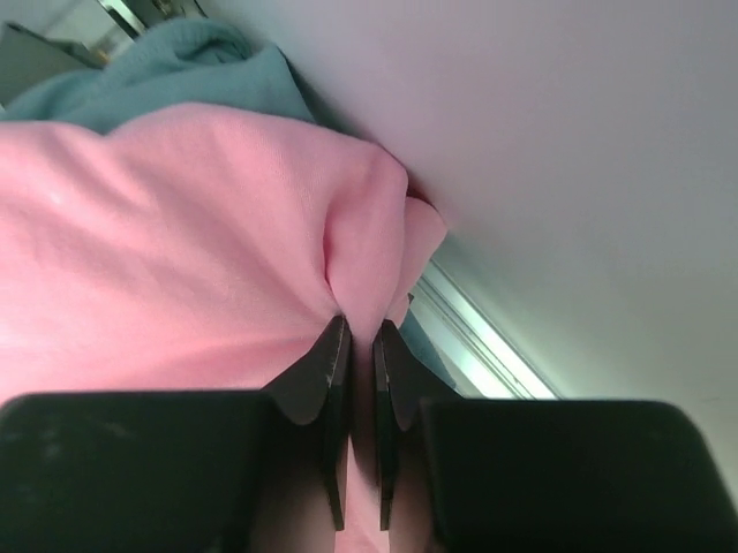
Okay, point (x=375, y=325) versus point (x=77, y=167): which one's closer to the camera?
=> Point (x=375, y=325)
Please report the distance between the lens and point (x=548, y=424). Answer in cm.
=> Approx. 3.4 centimetres
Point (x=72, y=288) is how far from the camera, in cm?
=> Approx. 14.6 centimetres
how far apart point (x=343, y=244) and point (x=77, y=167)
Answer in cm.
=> Approx. 9.2 centimetres
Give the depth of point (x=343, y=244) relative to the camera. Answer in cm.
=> Approx. 14.1 centimetres
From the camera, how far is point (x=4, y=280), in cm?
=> Approx. 14.4 centimetres
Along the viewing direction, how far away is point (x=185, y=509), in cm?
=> Approx. 3.0 centimetres
